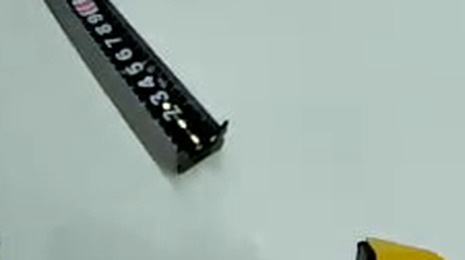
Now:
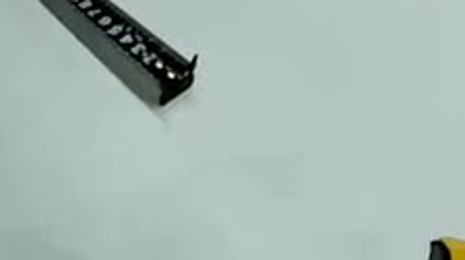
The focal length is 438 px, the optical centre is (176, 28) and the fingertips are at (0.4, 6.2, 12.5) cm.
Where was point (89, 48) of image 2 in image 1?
[104, 88]
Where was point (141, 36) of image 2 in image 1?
[165, 80]
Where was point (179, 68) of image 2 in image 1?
[206, 131]
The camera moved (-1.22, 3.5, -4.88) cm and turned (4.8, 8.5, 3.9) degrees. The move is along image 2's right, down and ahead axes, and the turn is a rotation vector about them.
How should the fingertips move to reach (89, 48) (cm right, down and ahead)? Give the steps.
Same point in image 1: (104, 88)
Lens distortion: small
With the camera's turn undone = (104, 88) rotated by (-4.8, -8.5, -3.9) degrees = (39, 136)
Shift in y = 136 - 48 = 88 px
Pixels from centre = 136 - 28 = 108 px
Depth = (focal length · move down - pixels from centre · move ahead) / shift = (438 · 3.5 - 108 · (-4.88)) / 88 = (1533 - (-527.04)) / 88 = 2060.04 / 88 = 23.4 cm
Right of the camera = (x - centre x) · depth / focal length = (89 - 176) · 23.4 / 438 = -4.6 cm
Down from the camera = (y - centre y) · depth / focal length = (48 - 28) · 23.4 / 438 = 1.1 cm
From the fingertips = (right, down, depth) - fingertips = (-4.6, 1.1, 23.4) - (0.4, 6.2, 12.5) = (-5.0, -5.1, 10.9) cm
If I closed now, would that point be between the fingertips? no
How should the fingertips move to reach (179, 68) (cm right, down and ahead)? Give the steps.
Same point in image 1: (206, 131)
Lens distortion: small
With the camera's turn undone = (206, 131) rotated by (-4.8, -8.5, -3.9) degrees = (149, 170)
Shift in y = 170 - 68 = 102 px
Pixels from centre = 170 - 28 = 142 px
Depth = (focal length · move down - pixels from centre · move ahead) / shift = (438 · 3.5 - 142 · (-4.88)) / 102 = (1533 - (-692.96)) / 102 = 2225.96 / 102 = 21.8 cm
Right of the camera = (x - centre x) · depth / focal length = (179 - 176) · 21.8 / 438 = 0.1 cm
Down from the camera = (y - centre y) · depth / focal length = (68 - 28) · 21.8 / 438 = 2.0 cm
From the fingertips = (right, down, depth) - fingertips = (0.1, 2.0, 21.8) - (0.4, 6.2, 12.5) = (-0.3, -4.2, 9.3) cm
If I closed now, would that point be between the fingertips? no
